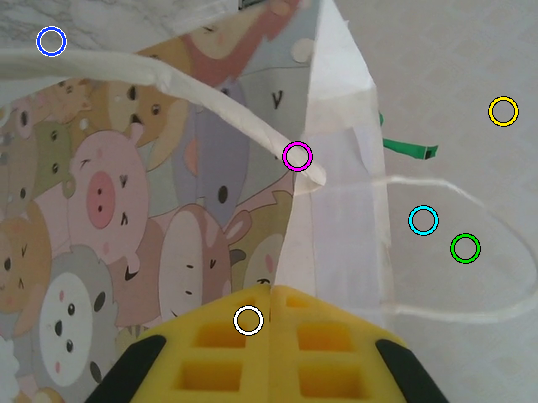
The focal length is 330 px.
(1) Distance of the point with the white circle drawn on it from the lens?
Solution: 6.9 centimetres
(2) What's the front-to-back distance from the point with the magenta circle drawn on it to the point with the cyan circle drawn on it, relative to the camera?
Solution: 38.5 centimetres
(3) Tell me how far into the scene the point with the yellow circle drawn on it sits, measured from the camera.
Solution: 43.4 centimetres
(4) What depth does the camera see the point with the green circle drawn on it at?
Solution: 44.9 centimetres
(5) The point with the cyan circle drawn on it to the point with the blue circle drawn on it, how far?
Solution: 48.7 centimetres
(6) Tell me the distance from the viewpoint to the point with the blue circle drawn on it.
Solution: 28.9 centimetres
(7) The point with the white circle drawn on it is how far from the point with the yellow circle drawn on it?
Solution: 50.5 centimetres
